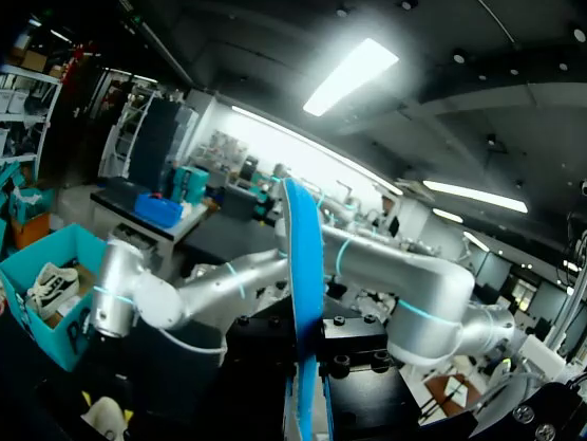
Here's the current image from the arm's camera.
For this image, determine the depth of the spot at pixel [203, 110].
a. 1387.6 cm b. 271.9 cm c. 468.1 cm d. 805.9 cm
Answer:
c.
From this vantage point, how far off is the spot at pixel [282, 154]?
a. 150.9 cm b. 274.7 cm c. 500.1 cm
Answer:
c.
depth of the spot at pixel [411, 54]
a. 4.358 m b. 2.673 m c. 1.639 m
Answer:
c.
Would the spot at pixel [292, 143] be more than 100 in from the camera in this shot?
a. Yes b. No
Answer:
a.
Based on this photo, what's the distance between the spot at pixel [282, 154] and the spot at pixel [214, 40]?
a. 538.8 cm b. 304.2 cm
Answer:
b.
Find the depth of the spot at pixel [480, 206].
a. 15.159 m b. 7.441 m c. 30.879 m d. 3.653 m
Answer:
d.
